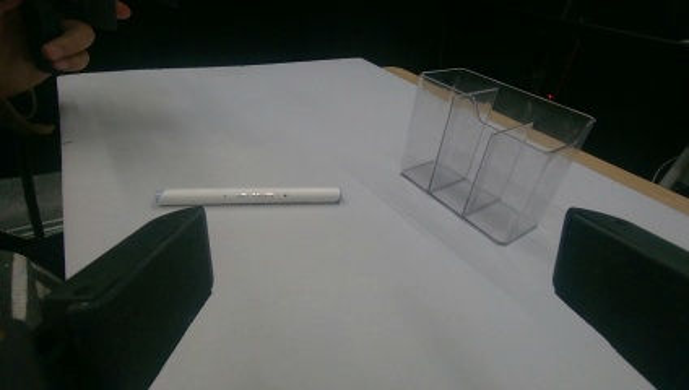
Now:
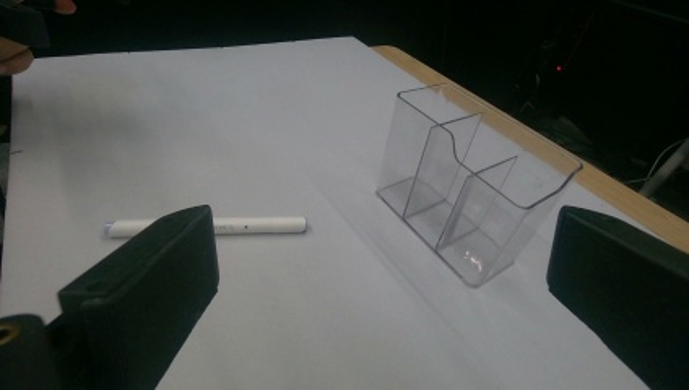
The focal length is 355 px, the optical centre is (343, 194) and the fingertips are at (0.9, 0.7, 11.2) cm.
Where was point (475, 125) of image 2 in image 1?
[494, 96]
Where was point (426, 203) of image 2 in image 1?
[448, 181]
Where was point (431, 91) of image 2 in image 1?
[451, 74]
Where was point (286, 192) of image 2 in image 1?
[318, 172]
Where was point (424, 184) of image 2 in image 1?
[445, 167]
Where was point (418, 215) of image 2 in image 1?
[442, 189]
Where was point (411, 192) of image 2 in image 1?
[434, 172]
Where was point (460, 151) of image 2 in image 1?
[483, 115]
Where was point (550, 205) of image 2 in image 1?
[570, 155]
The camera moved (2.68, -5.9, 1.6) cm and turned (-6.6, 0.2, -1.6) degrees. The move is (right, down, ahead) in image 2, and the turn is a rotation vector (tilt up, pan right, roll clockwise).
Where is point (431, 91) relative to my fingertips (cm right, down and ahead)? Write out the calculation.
Match in image 1: (451, 74)
Lens distortion: small
Corrected for the turn = (451, 74) rotated by (6.6, -0.2, 1.6) degrees = (459, 30)
Disparity in y = 30 - 91 = -61 px
Pixels from centre = 30 - 194 = -164 px
Depth = (focal length * move down - pixels from centre * move ahead) / disparity = (355 * (-5.9) - (-164) * 1.6) / (-61) = (-2094.5 - (-262.4)) / (-61) = -1832.1 / (-61) = 30.0 cm
Right of the camera = (x - centre x) * depth / focal length = (431 - 343) * 30.0 / 355 = 7.4 cm
Down from the camera = (y - centre y) * depth / focal length = (91 - 194) * 30.0 / 355 = -8.7 cm
Offset = (right, down, depth) - fingertips = (7.4, -8.7, 30.0) - (0.9, 0.7, 11.2) = (6.5, -9.4, 18.8) cm
Would closing now pinch that exact spot? no
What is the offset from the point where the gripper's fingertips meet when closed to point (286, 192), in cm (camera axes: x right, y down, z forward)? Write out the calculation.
Match in image 1: (318, 172)
Lens distortion: small
Corrected for the turn = (318, 172) rotated by (6.6, -0.2, 1.6) degrees = (318, 130)
Disparity in y = 130 - 192 = -62 px
Pixels from centre = 130 - 194 = -64 px
Depth = (focal length * move down - pixels from centre * move ahead) / disparity = (355 * (-5.9) - (-64) * 1.6) / (-62) = (-2094.5 - (-102.4)) / (-62) = -1992.1 / (-62) = 32.1 cm
Right of the camera = (x - centre x) * depth / focal length = (286 - 343) * 32.1 / 355 = -5.2 cm
Down from the camera = (y - centre y) * depth / focal length = (192 - 194) * 32.1 / 355 = -0.2 cm
Offset = (right, down, depth) - fingertips = (-5.2, -0.2, 32.1) - (0.9, 0.7, 11.2) = (-6.1, -0.9, 20.9) cm
Would closing now pinch that exact spot? no
